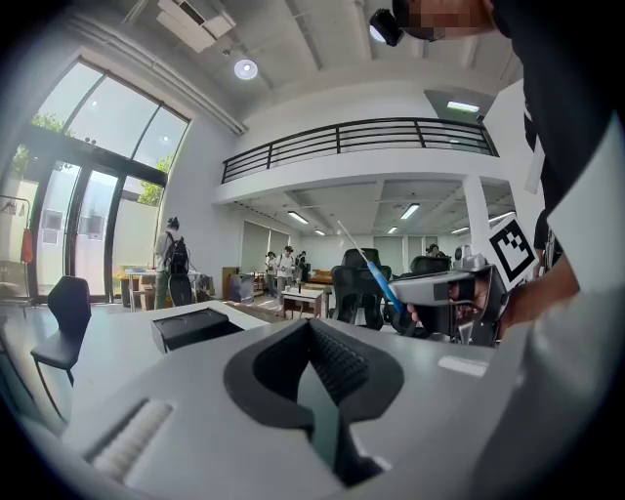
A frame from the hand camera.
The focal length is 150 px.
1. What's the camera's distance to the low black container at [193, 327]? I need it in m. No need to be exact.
0.4 meters
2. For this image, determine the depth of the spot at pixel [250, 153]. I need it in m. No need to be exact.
3.5 meters
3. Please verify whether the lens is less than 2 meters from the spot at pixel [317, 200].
No
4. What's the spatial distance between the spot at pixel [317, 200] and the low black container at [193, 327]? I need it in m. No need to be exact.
4.0 meters
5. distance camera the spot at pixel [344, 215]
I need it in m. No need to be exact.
5.0 meters
